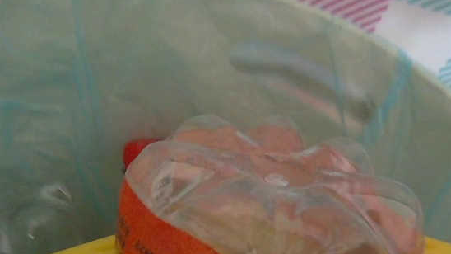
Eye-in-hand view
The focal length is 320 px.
Compared to the orange-labelled bottle seen at column 271, row 205, is the bag seen at column 74, row 90 more to the left or to the right in this photo?
Left.
Relative to the photo, should the orange-labelled bottle seen at column 271, row 205 be pushed down or up so it arrives at the bag seen at column 74, row 90?
Up.
i need to know: does the orange-labelled bottle seen at column 271, row 205 go farther from the camera or closer to the camera when it's moved to the bag seen at column 74, row 90?
Farther.
